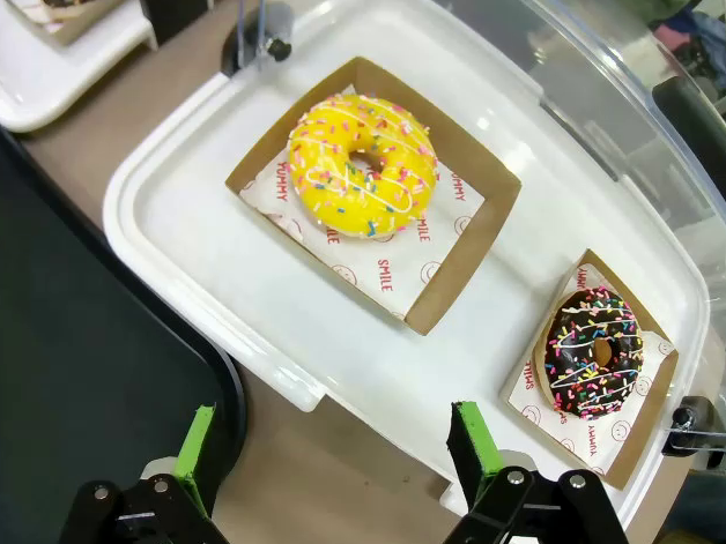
### Which object has the greater depth, the point at x=432, y=342 or the point at x=669, y=326?
The point at x=669, y=326

### Give me the direct distance from the point at x=259, y=357 to the sprinkle donut located at x=594, y=352.
Around 21.4 centimeters

### What distance separates the sprinkle donut located at x=594, y=352 from the camera?
Around 24.9 centimeters

### Need to know how much deeper the point at x=617, y=214 is than the point at x=259, y=357.
Around 10.0 centimeters

### Report the depth value at the point at x=560, y=371.
Around 24.3 centimeters

